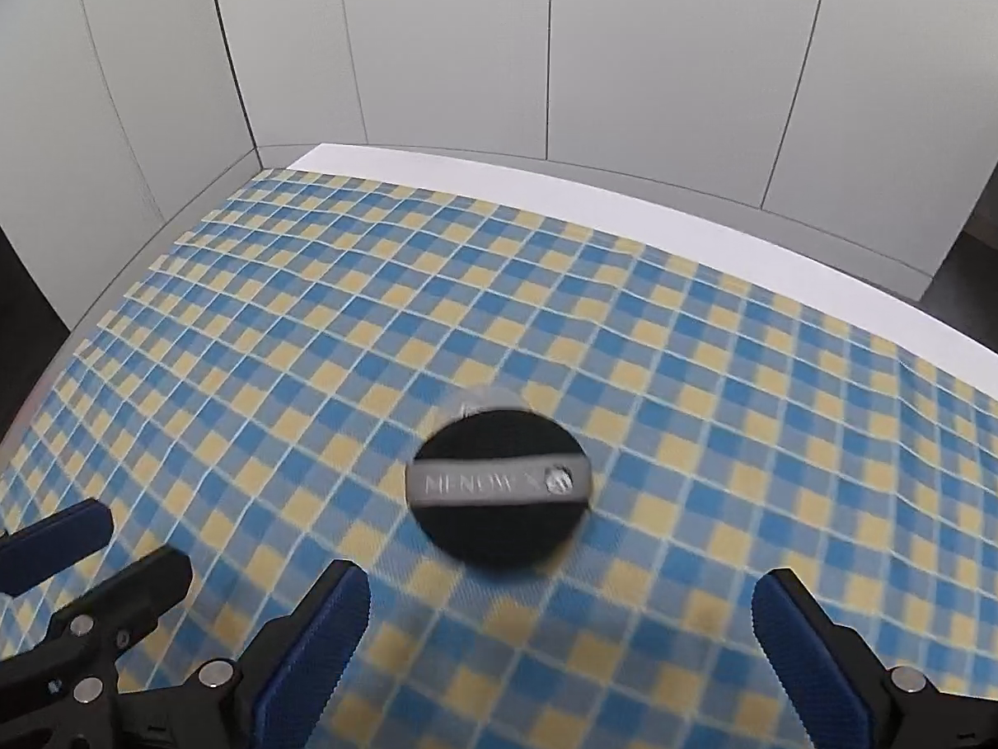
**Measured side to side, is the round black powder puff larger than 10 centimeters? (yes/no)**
no

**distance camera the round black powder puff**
approx. 14.6 centimeters

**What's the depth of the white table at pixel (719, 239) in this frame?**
approx. 26.4 centimeters

